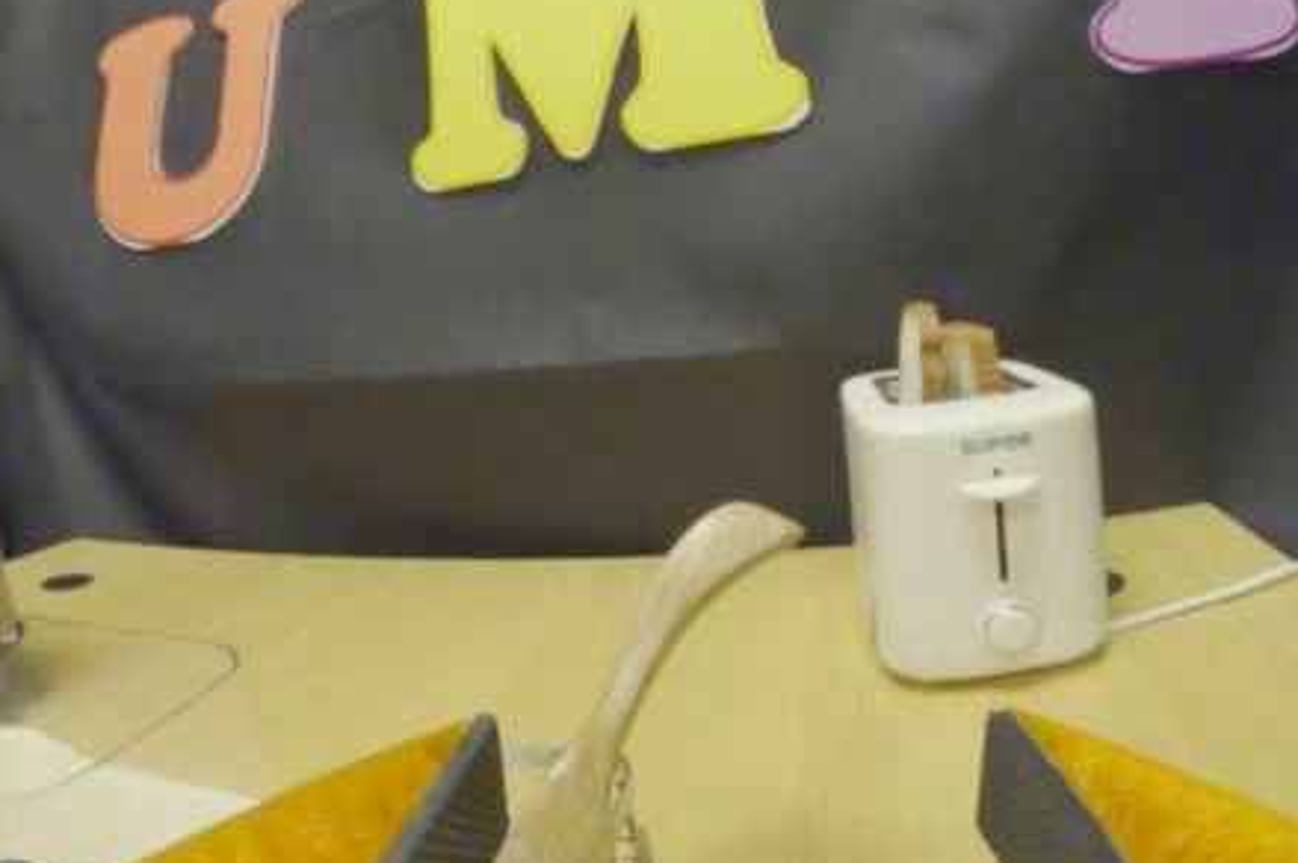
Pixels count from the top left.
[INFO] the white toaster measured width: 12.5 cm.
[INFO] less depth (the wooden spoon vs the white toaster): The wooden spoon.
